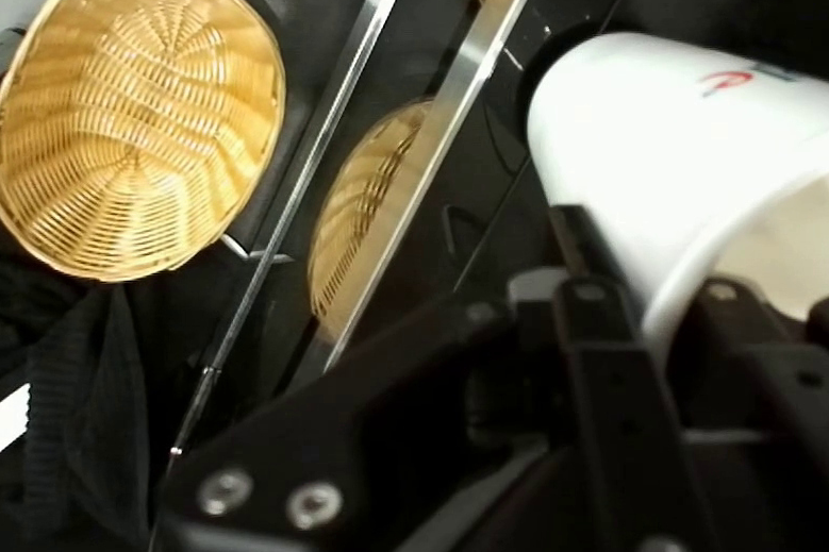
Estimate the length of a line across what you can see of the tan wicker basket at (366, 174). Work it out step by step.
Physical size: about 15.3 cm
Edges: (315, 315), (392, 113)
Size in pixels = sqrt((392 - 315)^2 + (315 - 113)^2) = 216 px
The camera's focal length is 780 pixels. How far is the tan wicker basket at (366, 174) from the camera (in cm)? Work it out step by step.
Depth = focal length * physical size / size in pixels = 780 * 15.3 / 216 = 55.2 cm
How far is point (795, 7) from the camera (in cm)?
25.2
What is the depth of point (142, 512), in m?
0.533
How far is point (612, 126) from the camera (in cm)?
18.1
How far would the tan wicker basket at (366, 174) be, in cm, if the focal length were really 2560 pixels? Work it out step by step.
Depth = focal length * physical size / size in pixels = 2560 * 15.3 / 216 = 181.3 cm
